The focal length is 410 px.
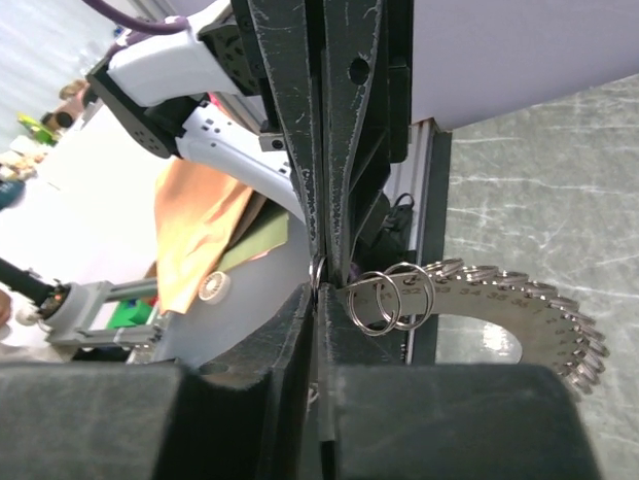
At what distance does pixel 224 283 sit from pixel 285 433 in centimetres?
70.3

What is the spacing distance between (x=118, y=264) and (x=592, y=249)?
1.067 m

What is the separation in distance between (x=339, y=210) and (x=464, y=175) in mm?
497

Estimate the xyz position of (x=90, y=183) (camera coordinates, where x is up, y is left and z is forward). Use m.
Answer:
(0.218, 0.892, 1.584)

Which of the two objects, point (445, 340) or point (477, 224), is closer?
point (445, 340)

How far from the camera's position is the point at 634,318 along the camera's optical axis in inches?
14.48

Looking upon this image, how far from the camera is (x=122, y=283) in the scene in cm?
95.6

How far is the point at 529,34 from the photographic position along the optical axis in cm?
55.5

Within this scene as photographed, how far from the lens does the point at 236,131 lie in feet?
1.588

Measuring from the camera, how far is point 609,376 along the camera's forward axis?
352 mm

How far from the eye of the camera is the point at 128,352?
83.1cm

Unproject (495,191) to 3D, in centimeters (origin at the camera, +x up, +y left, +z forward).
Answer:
(6.7, -24.1, 54.6)

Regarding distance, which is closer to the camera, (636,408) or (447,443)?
(447,443)

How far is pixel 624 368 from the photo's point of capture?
0.350 metres

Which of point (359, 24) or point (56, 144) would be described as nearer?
point (359, 24)

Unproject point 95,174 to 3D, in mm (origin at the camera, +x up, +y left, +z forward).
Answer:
(256, 878, 1595)

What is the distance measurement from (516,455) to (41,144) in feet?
9.211

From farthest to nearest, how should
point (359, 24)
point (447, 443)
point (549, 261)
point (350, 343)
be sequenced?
point (549, 261) > point (359, 24) > point (350, 343) > point (447, 443)

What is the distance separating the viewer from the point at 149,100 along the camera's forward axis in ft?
1.410

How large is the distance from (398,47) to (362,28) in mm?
35

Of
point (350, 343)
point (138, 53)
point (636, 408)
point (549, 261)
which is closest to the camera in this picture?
point (350, 343)

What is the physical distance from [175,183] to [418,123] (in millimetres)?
578

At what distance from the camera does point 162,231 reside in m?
0.886
